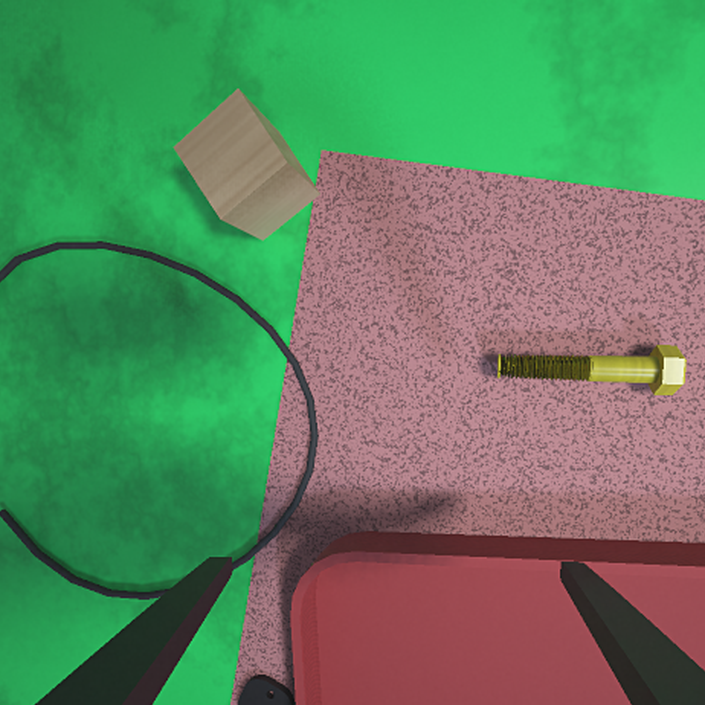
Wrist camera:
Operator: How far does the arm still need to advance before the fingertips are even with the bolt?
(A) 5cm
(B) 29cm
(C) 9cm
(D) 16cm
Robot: (A)
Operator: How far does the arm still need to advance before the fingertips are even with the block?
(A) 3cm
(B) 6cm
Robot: (B)
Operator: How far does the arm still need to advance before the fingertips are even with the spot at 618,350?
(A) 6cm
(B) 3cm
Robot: (A)
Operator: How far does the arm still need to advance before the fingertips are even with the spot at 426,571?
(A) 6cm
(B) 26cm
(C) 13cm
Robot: (A)
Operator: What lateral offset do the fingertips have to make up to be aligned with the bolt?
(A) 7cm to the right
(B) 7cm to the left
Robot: (A)
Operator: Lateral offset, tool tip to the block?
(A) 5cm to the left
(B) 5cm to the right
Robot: (A)
